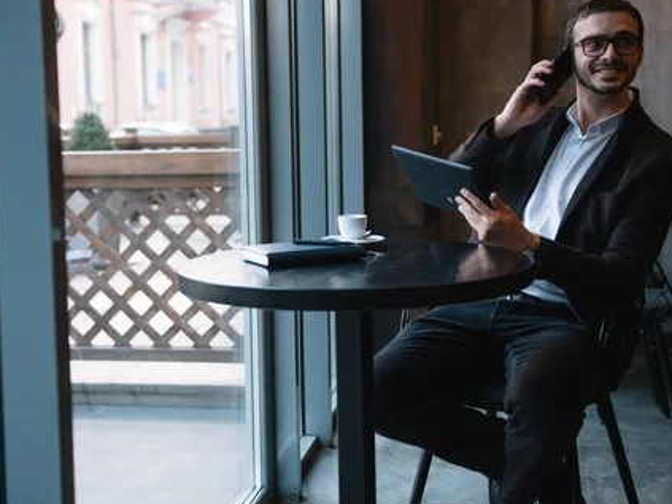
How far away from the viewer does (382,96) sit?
3.74 m

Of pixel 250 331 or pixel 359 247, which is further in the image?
pixel 250 331

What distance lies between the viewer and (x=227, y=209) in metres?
2.39

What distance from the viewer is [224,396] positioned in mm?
2396

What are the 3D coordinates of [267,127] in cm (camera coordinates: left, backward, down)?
(18, -259, -33)

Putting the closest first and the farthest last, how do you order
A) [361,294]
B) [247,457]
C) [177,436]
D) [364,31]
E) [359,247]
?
[361,294]
[359,247]
[177,436]
[247,457]
[364,31]

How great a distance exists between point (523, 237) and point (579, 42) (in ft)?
2.05

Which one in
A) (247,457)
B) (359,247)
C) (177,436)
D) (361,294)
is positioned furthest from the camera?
(247,457)

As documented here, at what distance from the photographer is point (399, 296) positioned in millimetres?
1446

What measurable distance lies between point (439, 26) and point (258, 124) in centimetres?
234

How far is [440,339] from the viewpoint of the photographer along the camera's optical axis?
218 centimetres

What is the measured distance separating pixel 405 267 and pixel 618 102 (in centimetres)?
94

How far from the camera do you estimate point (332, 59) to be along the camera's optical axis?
3504 millimetres

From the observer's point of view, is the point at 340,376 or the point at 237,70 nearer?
the point at 340,376

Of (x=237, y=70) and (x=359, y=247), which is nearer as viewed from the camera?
(x=359, y=247)

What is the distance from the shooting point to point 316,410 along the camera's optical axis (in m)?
3.20

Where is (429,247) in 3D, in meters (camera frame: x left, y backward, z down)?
(-0.19, -1.98, -0.01)

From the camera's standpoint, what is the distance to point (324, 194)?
3.05 m

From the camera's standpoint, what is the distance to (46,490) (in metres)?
1.33

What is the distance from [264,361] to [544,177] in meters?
0.87

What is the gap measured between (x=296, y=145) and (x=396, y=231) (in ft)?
3.72

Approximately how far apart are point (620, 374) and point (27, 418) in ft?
4.35

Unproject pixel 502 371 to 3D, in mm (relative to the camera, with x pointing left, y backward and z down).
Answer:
(-366, -2148, 262)
